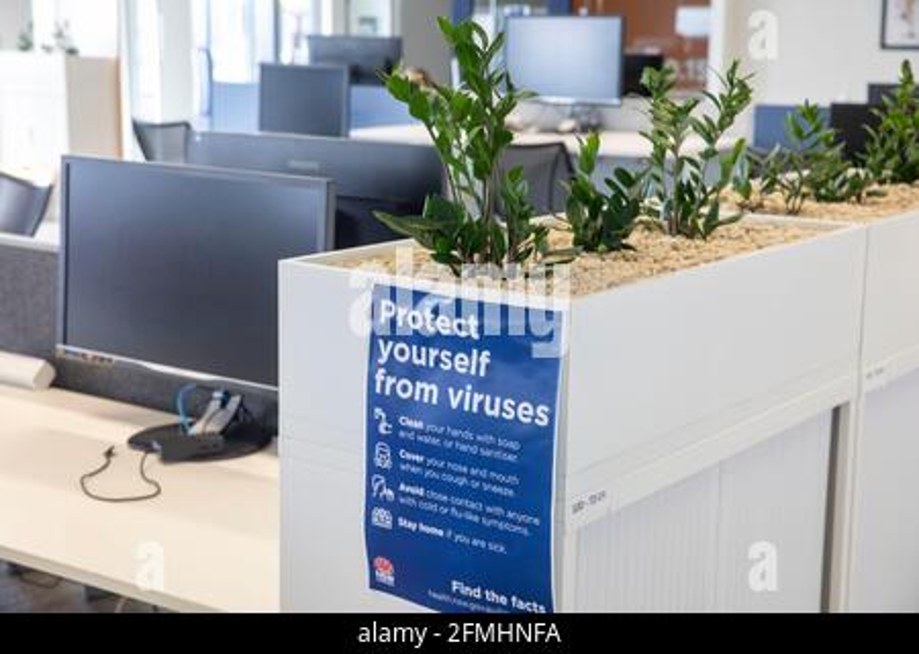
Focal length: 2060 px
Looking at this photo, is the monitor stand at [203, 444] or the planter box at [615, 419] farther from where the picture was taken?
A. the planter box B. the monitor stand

B

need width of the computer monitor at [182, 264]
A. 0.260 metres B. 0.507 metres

B

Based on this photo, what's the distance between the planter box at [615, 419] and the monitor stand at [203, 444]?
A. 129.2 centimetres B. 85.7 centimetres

A

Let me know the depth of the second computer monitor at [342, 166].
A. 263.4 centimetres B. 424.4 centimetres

B

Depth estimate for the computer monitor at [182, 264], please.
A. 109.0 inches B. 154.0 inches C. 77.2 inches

B

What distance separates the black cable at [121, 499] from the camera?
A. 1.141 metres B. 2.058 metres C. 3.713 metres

C

